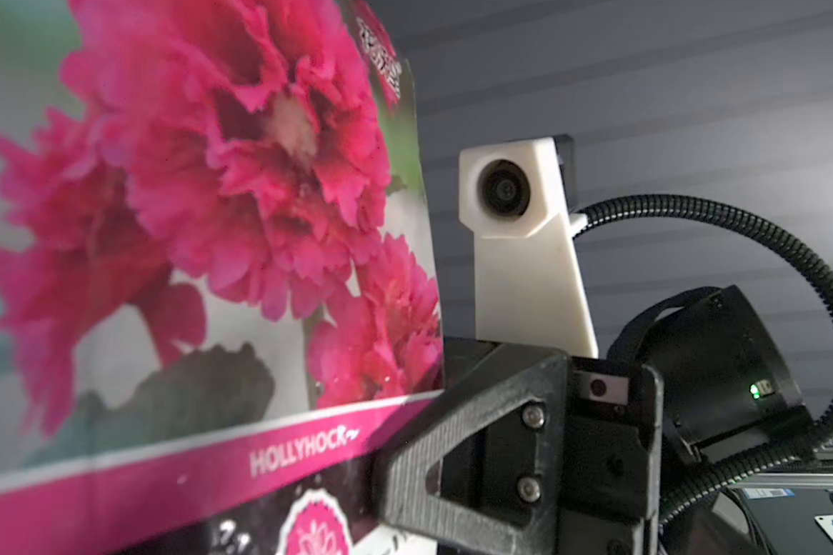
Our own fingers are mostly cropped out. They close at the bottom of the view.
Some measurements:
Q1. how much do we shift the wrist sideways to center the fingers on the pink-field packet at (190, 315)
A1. 37 millimetres to the left.

